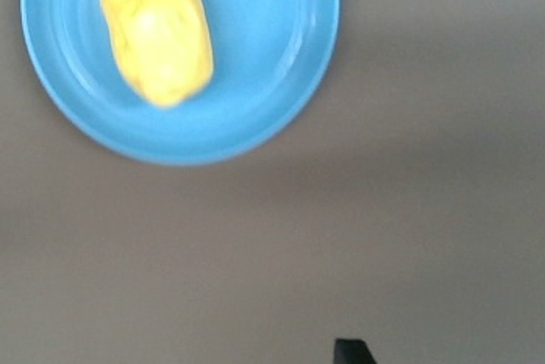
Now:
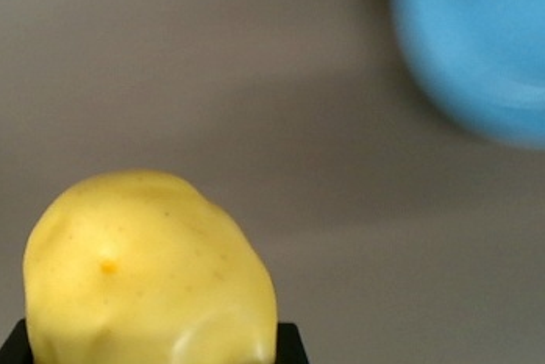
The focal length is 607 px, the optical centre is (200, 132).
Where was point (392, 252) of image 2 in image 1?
[59, 267]
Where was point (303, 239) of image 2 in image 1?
out of view
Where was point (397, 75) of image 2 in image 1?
[42, 116]
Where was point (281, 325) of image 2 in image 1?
on the gripper
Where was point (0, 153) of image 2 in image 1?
out of view
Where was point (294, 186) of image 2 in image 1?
out of view
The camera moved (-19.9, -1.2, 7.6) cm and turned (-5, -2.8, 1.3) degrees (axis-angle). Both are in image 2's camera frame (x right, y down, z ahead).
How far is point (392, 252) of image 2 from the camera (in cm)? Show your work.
Match in image 1: (59, 267)
Lens distortion: small
Corrected for the turn = (59, 267) rotated by (5, 2.8, -1.3) degrees = (94, 214)
Shift in x = 94 - 392 = -298 px
Pixels from centre = 94 - 200 = -106 px
Depth = (focal length * move right - pixels from centre * move ahead) / shift = (607 * (-19.9) - (-106) * 7.6) / (-298) = (-12079.3 - (-805.6)) / (-298) = -11273.7 / (-298) = 37.8 cm
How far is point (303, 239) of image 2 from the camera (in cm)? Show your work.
Match in image 1: out of view, so can't triangulate
Estimated depth: about 37.2 cm
